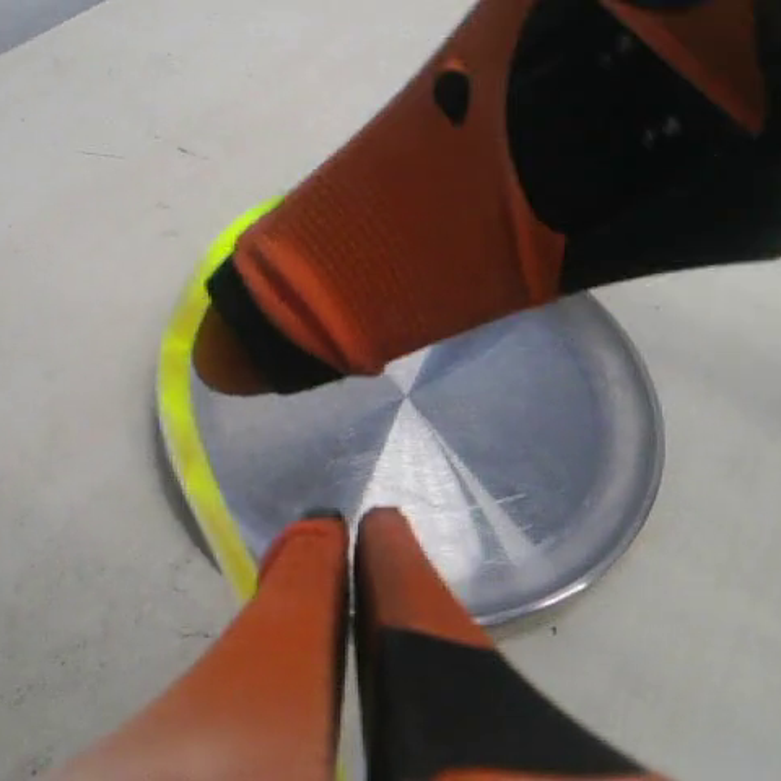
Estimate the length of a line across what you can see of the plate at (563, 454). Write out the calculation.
True size ≈ 25.7 cm
Edge pixels: (158, 371), (646, 515)
Apparent size = √((646 − 158)² + (515 − 371)²) = 509 px
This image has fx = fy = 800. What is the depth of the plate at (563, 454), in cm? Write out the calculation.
Depth = focal length × true size / apparent size = 800 × 25.7 / 509 = 40.4 cm
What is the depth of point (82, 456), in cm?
40.2
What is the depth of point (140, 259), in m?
0.491
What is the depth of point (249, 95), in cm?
60.5
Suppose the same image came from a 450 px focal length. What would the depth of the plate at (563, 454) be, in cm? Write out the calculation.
Depth = focal length × true size / apparent size = 450 × 25.7 / 509 = 22.7 cm
